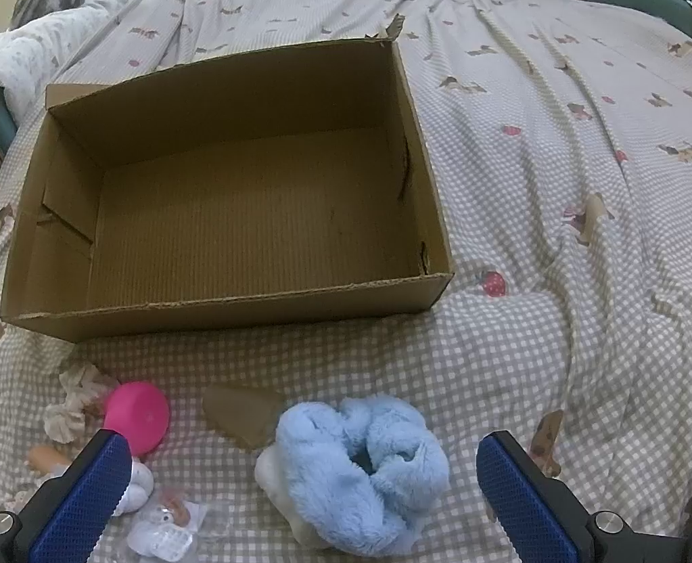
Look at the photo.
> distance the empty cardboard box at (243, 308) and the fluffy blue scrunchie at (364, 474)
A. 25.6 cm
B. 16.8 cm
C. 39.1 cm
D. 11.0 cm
D
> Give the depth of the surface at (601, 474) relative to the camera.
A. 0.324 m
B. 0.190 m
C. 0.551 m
B
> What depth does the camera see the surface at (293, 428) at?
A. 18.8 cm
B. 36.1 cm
A
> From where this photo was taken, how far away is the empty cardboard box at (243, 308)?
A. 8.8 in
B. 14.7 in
A
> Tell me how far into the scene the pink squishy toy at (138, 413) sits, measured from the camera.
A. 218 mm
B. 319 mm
A
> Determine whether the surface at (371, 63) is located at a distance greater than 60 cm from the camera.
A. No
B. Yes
A
